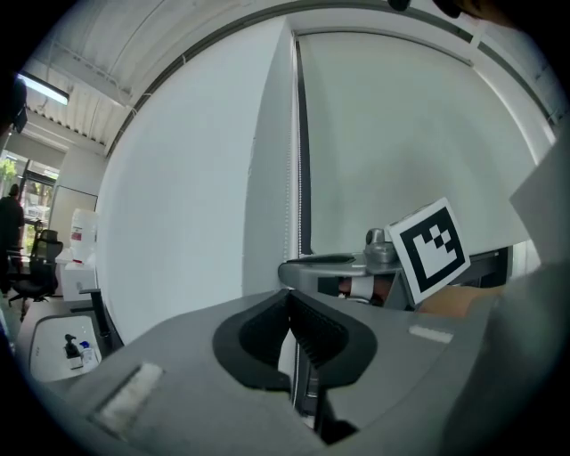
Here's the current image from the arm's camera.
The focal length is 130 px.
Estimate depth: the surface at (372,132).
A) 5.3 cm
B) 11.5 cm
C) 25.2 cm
C
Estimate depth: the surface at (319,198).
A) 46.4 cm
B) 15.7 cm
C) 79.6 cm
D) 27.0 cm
D
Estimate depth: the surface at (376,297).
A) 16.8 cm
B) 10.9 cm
B
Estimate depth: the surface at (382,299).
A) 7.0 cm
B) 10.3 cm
B
